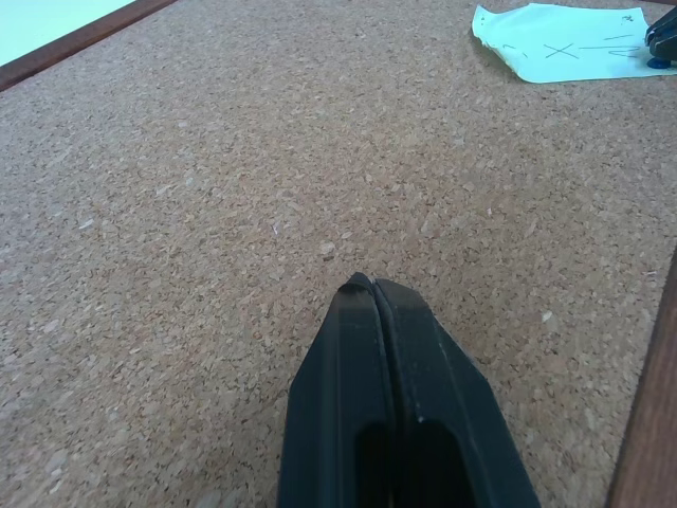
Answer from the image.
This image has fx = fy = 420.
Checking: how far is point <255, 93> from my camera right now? 17.1 centimetres.
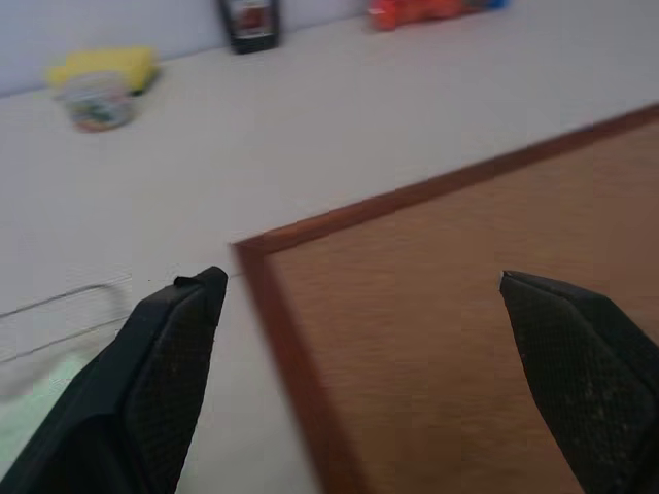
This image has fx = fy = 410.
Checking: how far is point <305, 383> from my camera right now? 19.1 centimetres.
